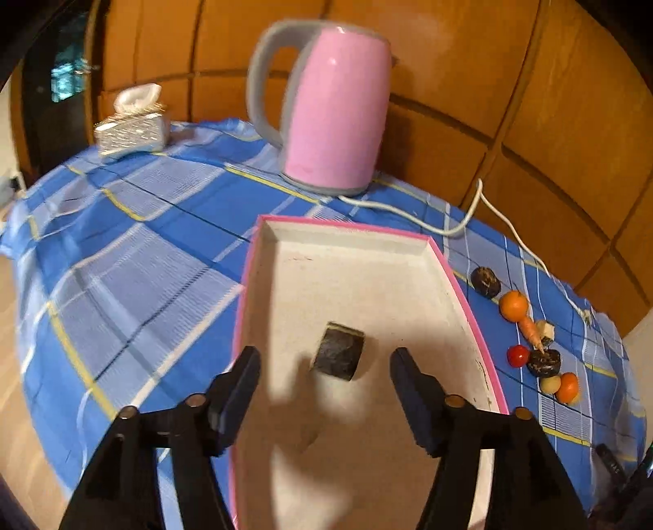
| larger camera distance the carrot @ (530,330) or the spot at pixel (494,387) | the carrot @ (530,330) |
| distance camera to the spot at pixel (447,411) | 67 mm |
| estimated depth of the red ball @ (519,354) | 202 mm |
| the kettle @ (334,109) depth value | 246 mm |
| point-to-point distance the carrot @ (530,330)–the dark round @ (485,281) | 93 mm |
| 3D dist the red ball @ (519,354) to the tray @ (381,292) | 173 mm |
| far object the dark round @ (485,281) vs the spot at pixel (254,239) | the dark round @ (485,281) |
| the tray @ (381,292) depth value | 232 mm |
